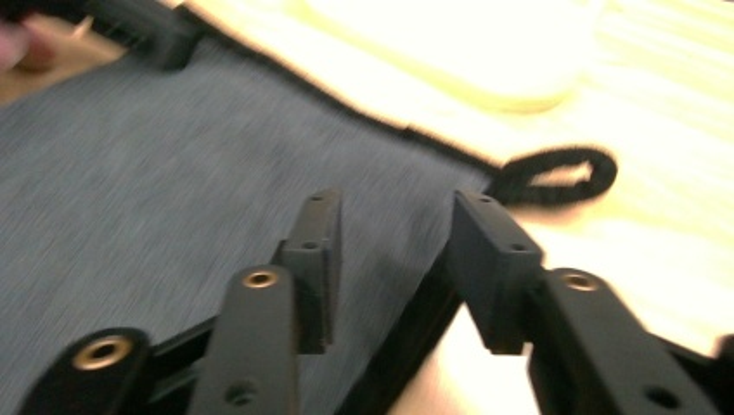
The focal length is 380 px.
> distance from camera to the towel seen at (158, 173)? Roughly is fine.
Approximately 14 cm
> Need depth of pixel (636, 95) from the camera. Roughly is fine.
Approximately 20 cm
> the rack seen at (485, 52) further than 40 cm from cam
No
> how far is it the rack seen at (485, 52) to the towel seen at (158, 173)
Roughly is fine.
Approximately 16 cm
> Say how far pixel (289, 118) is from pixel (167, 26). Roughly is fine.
Approximately 7 cm
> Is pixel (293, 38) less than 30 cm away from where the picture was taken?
Yes
